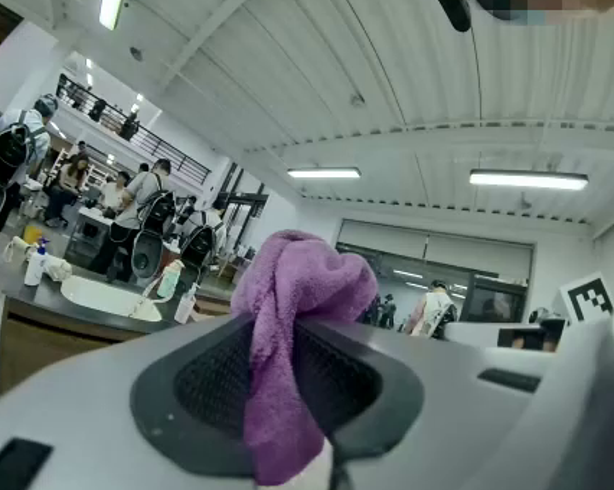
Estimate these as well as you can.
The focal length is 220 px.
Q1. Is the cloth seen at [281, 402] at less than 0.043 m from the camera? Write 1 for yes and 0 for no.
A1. 0

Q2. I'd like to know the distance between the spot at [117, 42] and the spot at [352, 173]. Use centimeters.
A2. approx. 352.6 cm

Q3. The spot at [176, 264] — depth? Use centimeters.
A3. approx. 107.3 cm

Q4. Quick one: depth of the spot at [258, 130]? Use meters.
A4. approx. 2.892 m

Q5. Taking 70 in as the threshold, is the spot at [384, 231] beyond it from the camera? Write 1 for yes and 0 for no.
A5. 1

